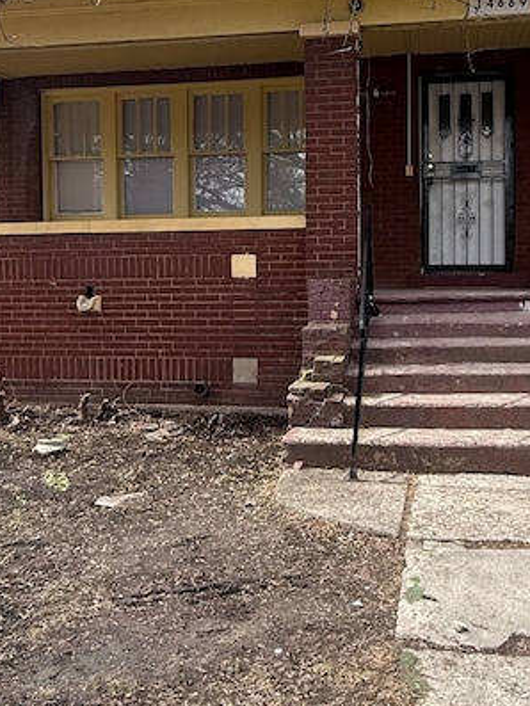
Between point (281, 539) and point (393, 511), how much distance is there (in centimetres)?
73

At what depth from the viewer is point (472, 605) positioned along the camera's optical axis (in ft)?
10.7

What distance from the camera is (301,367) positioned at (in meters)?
7.01

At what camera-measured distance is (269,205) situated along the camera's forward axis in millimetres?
9103

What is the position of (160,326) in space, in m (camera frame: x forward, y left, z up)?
(7.47, 0.94, 0.26)

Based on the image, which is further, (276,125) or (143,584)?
(276,125)

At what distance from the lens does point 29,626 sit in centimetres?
322

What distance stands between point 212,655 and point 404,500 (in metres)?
2.05

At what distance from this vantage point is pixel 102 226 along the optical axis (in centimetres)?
755

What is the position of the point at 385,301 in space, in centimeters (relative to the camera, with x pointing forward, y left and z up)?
(712, -108, 47)

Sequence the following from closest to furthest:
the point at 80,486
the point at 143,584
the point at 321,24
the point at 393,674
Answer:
the point at 393,674, the point at 143,584, the point at 80,486, the point at 321,24

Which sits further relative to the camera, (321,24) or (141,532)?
(321,24)

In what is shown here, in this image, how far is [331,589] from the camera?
3.48 m

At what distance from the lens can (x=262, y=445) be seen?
6313 mm

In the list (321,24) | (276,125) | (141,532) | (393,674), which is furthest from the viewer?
(276,125)

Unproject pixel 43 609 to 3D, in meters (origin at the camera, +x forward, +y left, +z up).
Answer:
(3.37, 0.88, -1.02)

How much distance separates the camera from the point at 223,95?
8.97 metres

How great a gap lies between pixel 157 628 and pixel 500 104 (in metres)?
7.22

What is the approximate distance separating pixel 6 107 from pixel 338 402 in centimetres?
600

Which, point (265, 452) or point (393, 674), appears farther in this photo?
point (265, 452)

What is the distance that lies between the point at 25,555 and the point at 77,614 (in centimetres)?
83

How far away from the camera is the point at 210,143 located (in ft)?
29.9

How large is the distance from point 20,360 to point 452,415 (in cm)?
424
